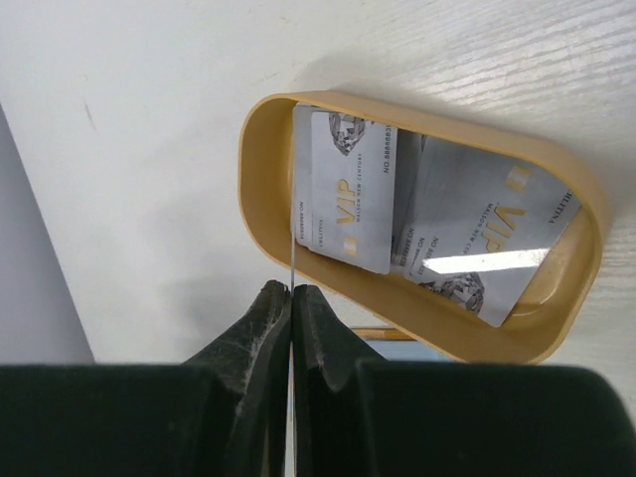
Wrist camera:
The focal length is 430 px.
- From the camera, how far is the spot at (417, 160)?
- 22 cm
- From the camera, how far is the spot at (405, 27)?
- 21 cm
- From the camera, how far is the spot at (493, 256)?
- 21 cm
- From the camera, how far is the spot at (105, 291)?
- 56 cm
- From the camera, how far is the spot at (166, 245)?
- 42 cm
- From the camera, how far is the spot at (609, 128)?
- 18 cm
